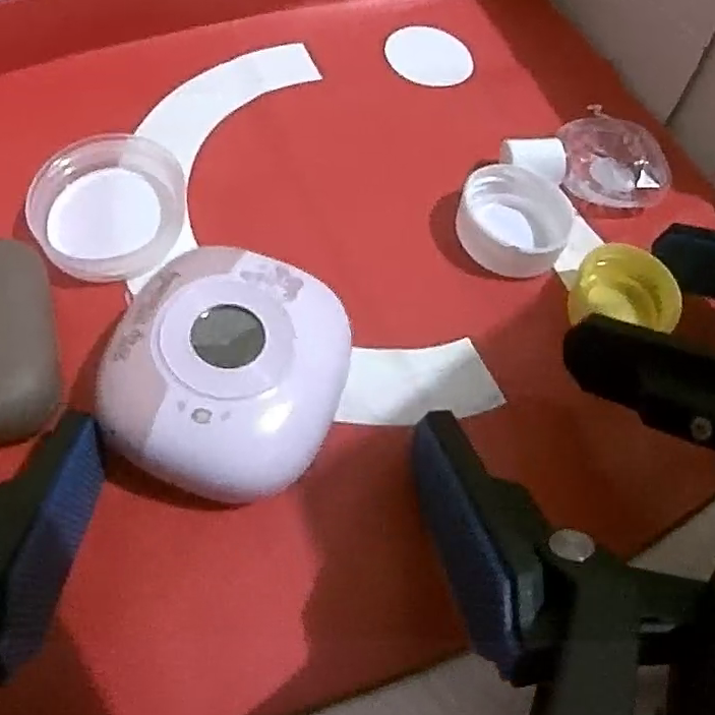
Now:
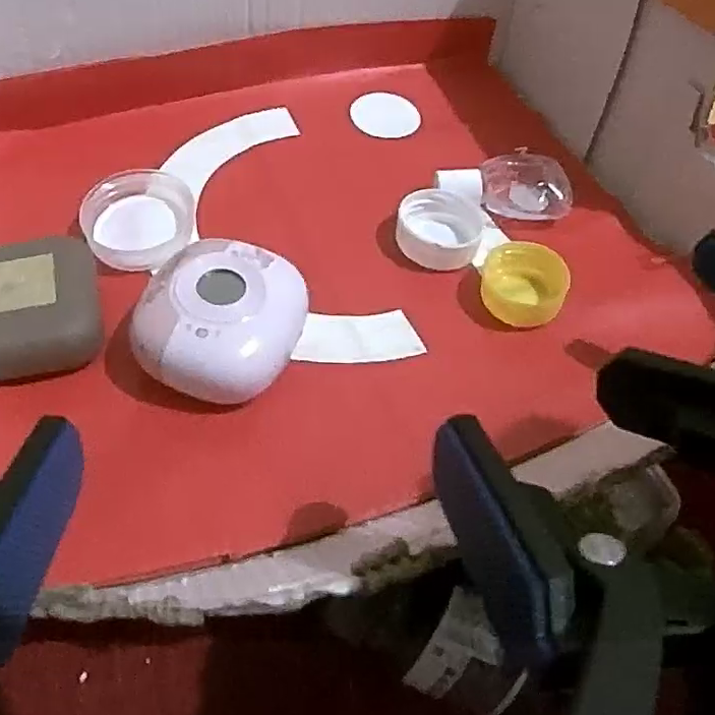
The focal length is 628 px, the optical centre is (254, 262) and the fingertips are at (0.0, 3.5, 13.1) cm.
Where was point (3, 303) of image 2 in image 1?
out of view
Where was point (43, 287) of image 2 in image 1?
out of view
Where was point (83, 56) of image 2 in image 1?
out of view
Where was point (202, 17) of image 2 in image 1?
out of view
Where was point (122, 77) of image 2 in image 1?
[89, 7]
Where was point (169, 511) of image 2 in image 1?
[166, 656]
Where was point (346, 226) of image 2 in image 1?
[390, 213]
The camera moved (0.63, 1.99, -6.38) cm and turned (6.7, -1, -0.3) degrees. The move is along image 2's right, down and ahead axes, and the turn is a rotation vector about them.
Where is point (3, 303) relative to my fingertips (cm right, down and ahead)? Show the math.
In image 1: out of view, so can't triangulate
Depth by eye ~ 18.5 cm
Right of the camera ~ -7.8 cm
Down from the camera ~ 1.3 cm
From the fingertips = (right, down, depth) - fingertips = (-7.8, 1.3, 18.5) - (0.0, 3.5, 13.1) = (-7.8, -2.2, 5.4) cm
Between the fingers? no
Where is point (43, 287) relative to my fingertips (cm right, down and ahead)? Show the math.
In image 1: out of view, so can't triangulate
Depth by eye ~ 19.1 cm
Right of the camera ~ -6.7 cm
Down from the camera ~ 0.8 cm
From the fingertips = (right, down, depth) - fingertips = (-6.7, 0.8, 19.1) - (0.0, 3.5, 13.1) = (-6.7, -2.7, 6.0) cm
Between the fingers? no
